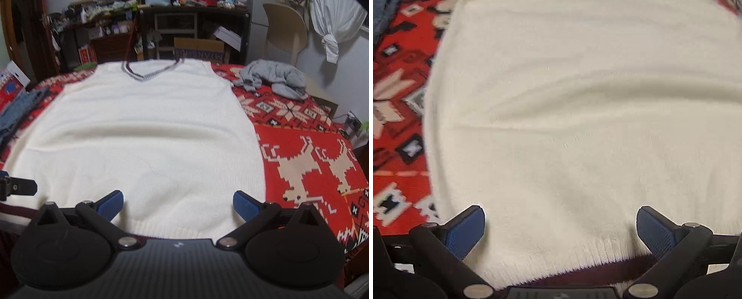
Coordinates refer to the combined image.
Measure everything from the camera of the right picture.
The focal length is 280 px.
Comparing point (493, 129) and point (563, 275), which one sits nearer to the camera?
point (563, 275)

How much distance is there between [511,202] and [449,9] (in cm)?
27.1

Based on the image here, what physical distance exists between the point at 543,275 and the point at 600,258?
3.8cm

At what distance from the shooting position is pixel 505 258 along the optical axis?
0.165 m

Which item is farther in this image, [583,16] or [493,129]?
[583,16]

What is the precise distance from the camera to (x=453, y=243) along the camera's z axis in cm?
10.9

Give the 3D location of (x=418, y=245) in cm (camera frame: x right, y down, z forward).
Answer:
(-4.7, 3.3, 8.3)

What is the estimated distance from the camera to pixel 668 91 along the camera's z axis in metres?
0.246

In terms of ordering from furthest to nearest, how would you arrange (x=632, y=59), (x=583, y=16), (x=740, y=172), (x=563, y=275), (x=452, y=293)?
(x=583, y=16) → (x=632, y=59) → (x=740, y=172) → (x=563, y=275) → (x=452, y=293)

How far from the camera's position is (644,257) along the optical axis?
170 millimetres

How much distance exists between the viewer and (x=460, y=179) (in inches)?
7.44

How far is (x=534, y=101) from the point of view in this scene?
226mm

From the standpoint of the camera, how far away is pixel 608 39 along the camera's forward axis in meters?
0.285

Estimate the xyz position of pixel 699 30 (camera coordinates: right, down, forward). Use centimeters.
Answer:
(19.3, -16.3, 32.2)

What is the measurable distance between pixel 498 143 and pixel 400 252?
12.9 centimetres

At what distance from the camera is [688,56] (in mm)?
285

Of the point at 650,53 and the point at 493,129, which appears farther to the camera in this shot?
the point at 650,53

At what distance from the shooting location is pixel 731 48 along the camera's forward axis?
31.1 cm

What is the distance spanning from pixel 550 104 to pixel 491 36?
0.114 m

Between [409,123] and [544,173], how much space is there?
0.412 ft

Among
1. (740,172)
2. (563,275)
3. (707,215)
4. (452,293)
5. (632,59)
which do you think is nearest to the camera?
(452,293)

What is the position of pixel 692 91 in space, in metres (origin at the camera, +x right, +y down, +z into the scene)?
(0.133, -0.057, 0.249)

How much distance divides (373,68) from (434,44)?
74 millimetres
